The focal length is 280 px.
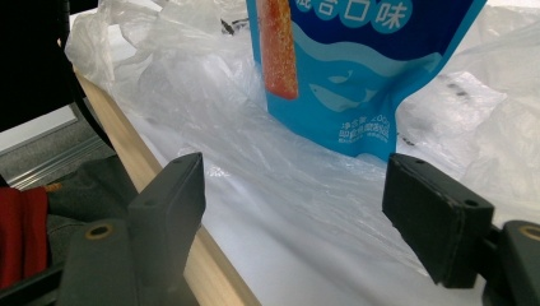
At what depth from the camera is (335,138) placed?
18.4cm

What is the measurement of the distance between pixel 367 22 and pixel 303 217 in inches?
4.39

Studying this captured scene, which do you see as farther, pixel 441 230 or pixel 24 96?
pixel 24 96

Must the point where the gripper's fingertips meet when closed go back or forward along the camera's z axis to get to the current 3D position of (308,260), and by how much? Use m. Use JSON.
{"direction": "forward", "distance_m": 0.040}

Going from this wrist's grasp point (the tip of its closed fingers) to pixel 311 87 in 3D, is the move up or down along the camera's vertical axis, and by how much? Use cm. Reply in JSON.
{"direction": "up", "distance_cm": 4.6}

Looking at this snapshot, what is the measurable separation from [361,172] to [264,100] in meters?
0.104

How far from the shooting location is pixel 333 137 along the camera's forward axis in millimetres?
184

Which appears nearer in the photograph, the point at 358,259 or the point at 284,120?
the point at 358,259

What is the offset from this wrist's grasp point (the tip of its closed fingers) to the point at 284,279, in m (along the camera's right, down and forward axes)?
(-0.001, 0.061, 0.035)

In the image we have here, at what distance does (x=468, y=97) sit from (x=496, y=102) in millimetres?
19

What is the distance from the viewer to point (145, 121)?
0.826 ft

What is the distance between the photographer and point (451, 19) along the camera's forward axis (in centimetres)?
11.5

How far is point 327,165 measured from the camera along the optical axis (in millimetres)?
193

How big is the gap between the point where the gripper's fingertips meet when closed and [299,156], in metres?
0.090

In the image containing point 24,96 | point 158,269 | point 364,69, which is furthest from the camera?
point 24,96

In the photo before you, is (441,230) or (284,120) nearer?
(441,230)

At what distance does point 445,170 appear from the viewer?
0.595 ft

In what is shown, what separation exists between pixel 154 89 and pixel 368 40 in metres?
0.225

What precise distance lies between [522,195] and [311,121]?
0.134 meters

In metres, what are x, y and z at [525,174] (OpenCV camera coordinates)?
(0.162, 0.014, 0.174)

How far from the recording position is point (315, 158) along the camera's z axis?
0.197m

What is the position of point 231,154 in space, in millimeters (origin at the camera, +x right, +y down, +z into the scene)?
(-29, 2, 212)

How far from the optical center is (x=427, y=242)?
0.260 feet

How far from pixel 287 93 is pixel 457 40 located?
0.331ft

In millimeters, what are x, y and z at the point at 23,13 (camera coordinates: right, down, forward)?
(-900, -509, 1010)

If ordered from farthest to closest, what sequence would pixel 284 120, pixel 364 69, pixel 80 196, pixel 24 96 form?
pixel 24 96, pixel 80 196, pixel 284 120, pixel 364 69

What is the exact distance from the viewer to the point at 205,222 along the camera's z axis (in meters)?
0.177
